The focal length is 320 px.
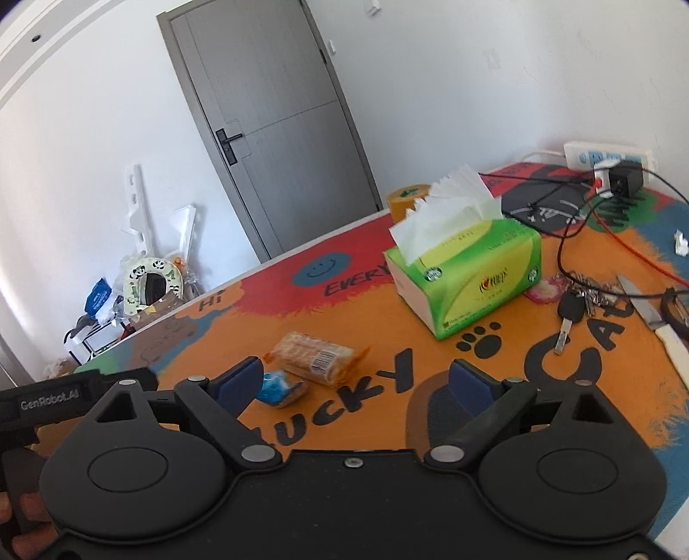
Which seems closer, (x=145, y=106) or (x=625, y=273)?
(x=625, y=273)

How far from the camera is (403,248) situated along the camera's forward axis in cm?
29.3

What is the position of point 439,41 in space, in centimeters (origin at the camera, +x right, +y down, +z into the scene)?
(24.1, -69.1, 69.9)

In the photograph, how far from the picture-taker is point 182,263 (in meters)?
1.603

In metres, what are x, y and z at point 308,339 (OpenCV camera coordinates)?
(-0.044, 0.052, 0.308)

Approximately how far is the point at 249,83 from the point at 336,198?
0.900 meters

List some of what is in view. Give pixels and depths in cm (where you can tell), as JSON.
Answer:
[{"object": "green tissue box", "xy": [470, 275], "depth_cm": 25.5}, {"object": "knife", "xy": [659, 327]}, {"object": "small blue packet", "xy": [280, 387], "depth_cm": 25.6}, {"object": "orange-wrapped cracker packet", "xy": [319, 357], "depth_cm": 27.9}, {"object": "power strip", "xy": [607, 155], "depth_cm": 38.0}]

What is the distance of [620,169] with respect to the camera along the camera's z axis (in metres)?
0.332

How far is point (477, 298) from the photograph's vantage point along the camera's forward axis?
10.56 inches

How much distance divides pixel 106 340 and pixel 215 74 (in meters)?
1.849

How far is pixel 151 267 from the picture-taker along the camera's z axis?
1464 mm

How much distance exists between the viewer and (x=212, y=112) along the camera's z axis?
151.9 centimetres

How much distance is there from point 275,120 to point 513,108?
142.9 centimetres

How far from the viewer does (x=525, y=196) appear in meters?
0.465

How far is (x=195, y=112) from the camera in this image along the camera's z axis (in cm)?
148.3

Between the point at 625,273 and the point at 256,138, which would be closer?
the point at 625,273

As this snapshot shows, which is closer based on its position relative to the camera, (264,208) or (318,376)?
(318,376)

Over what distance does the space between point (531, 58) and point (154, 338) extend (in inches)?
36.37
